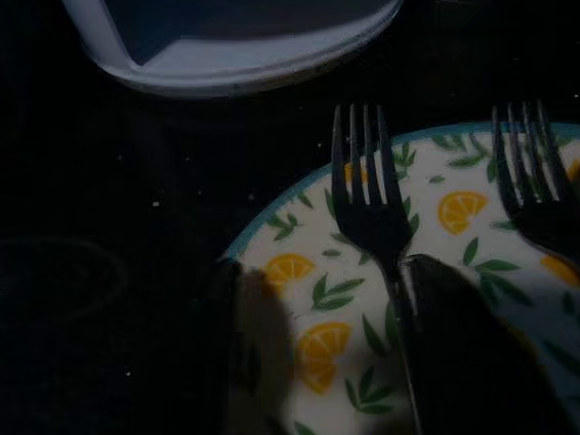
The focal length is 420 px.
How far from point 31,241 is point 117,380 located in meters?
0.09

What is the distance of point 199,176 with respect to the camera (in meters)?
0.19

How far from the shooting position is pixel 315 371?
0.358ft

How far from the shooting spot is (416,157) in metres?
0.15

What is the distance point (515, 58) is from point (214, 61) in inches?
6.58

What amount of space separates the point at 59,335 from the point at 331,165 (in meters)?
0.12

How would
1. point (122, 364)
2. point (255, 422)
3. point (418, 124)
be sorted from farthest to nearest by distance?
point (418, 124) > point (122, 364) > point (255, 422)

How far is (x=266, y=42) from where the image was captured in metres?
0.25

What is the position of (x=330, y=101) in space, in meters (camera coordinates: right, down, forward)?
(0.021, -0.061, 0.219)

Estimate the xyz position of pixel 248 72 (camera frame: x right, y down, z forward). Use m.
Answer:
(-0.022, -0.079, 0.226)

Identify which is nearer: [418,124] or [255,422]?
[255,422]

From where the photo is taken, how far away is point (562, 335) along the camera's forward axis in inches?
4.21

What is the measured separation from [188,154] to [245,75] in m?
0.06

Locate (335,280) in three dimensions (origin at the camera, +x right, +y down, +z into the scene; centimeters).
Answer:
(1.4, 1.9, 12.6)

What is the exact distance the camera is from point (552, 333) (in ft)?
0.35

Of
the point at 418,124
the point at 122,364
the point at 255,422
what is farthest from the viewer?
the point at 418,124

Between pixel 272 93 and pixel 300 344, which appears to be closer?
pixel 300 344

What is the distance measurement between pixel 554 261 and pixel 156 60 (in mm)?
226

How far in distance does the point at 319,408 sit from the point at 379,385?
16 mm

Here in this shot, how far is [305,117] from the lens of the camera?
213 mm

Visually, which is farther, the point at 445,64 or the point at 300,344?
the point at 445,64

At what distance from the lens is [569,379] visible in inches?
3.95

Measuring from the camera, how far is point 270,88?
0.768 ft
